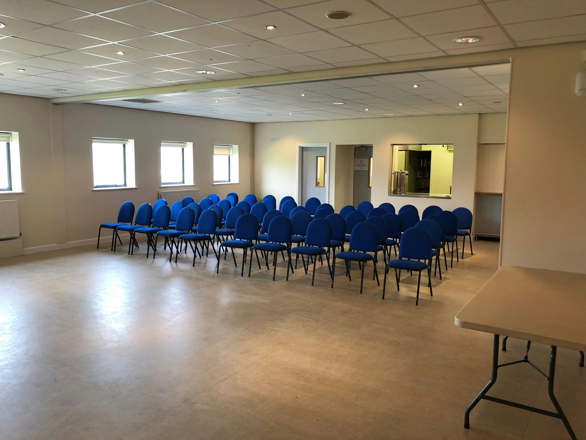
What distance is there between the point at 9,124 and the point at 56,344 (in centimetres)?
609

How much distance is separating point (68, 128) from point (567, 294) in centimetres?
972

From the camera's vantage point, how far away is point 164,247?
997 centimetres

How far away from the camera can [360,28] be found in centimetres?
447

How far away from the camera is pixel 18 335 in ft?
16.0

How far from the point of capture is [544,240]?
505 cm

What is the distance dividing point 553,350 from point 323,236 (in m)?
4.42

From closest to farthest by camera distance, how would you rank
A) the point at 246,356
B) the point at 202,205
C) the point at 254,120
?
the point at 246,356 < the point at 202,205 < the point at 254,120

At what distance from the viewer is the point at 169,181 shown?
12508 mm

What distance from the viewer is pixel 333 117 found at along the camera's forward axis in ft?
41.8

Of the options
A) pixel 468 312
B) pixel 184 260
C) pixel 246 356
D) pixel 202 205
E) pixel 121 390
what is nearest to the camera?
pixel 468 312

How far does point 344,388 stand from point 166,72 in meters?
5.20

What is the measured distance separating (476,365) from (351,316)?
5.52 feet

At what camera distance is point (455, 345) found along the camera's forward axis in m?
4.77

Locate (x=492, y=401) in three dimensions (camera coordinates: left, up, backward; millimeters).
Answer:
(-1463, -1325, -3373)

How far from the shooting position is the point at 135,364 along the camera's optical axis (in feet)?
13.8

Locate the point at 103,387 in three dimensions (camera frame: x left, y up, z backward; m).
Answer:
(1.55, -1.37, -3.78)

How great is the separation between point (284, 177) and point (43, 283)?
860 centimetres

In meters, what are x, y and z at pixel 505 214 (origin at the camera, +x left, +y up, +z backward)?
(-2.41, 0.06, -5.23)

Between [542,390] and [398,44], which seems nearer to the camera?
[542,390]

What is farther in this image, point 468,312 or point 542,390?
point 542,390

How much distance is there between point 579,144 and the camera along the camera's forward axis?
4789mm

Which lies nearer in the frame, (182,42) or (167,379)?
(167,379)
